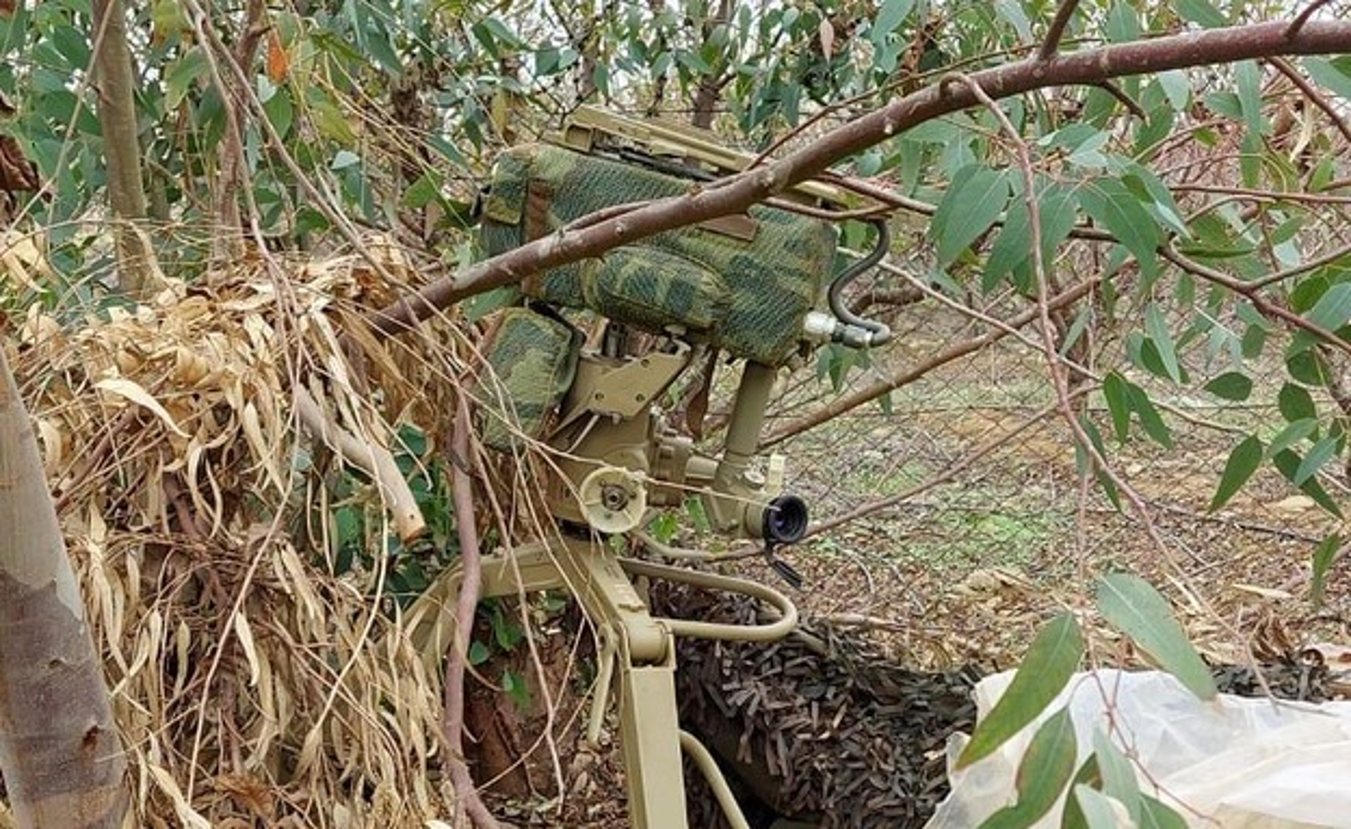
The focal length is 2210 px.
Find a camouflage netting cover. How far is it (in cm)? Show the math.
Position in the image: (665, 262)
Endpoints: (488, 198), (812, 306)
Apparent size = sqrt((812 - 488)^2 + (306 - 198)^2) = 342 px
True size ≈ 34.8 cm
Depth = focal length * true size / apparent size = 2210 * 34.8 / 342 = 224.9 cm
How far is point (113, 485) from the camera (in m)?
1.995
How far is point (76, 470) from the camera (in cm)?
196.0
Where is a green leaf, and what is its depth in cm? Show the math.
Position in the image: (1029, 687)
Endpoints: (962, 767), (1077, 624)
Apparent size = sqrt((1077 - 962)^2 + (767 - 624)^2) = 184 px
True size ≈ 11.7 cm
Depth = focal length * true size / apparent size = 2210 * 11.7 / 184 = 140.5 cm
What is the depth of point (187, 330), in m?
2.047
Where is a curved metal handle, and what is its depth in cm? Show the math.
Position in the image: (728, 587)
Endpoints: (620, 566), (793, 628)
Apparent size = sqrt((793 - 620)^2 + (628 - 566)^2) = 184 px
True size ≈ 20.8 cm
Depth = focal length * true size / apparent size = 2210 * 20.8 / 184 = 249.8 cm
